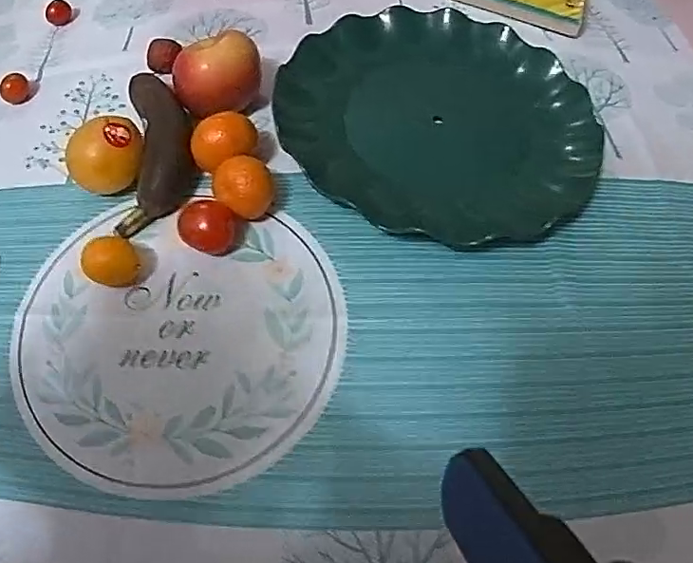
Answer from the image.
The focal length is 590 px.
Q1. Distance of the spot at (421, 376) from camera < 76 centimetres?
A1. Yes

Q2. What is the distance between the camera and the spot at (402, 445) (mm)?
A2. 297 millimetres

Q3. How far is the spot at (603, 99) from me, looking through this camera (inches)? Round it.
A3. 18 inches

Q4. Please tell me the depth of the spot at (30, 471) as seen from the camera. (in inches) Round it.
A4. 11 inches

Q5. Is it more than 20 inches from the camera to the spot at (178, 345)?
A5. No

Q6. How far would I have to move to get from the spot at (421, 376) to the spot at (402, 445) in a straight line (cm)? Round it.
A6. 4 centimetres

